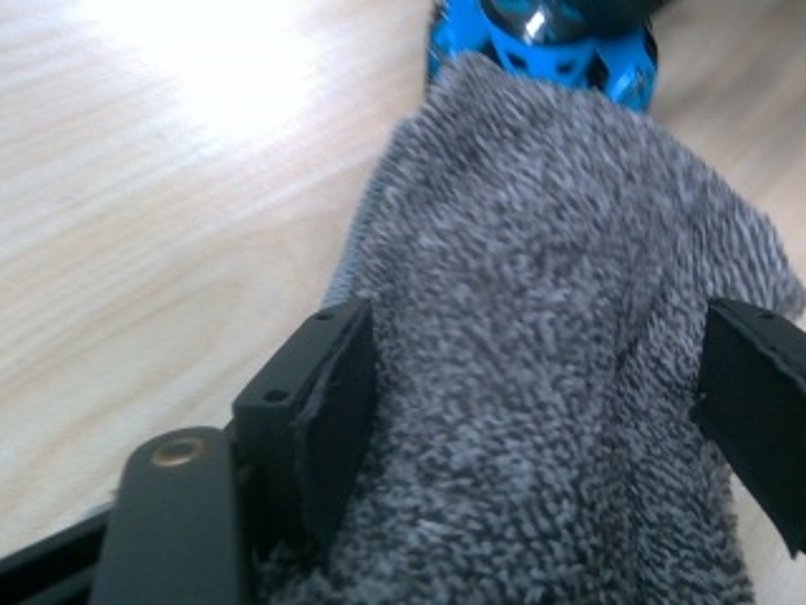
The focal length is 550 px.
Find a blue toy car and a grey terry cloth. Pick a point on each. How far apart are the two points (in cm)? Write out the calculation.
Blue toy car: pixel (535, 36), depth ≈ 15.5 cm
Grey terry cloth: pixel (555, 233), depth ≈ 9.7 cm
Offset in the image plane ≈ 6.4 cm
Depth offset = 15.5 - 9.7 = 5.8 cm
Straight-line distance = √(offset in the image plane² + depth offset²) = √(6.4² + 5.8²) = 8.6 cm
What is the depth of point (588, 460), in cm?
7.8
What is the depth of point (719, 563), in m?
0.08
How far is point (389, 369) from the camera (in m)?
0.09
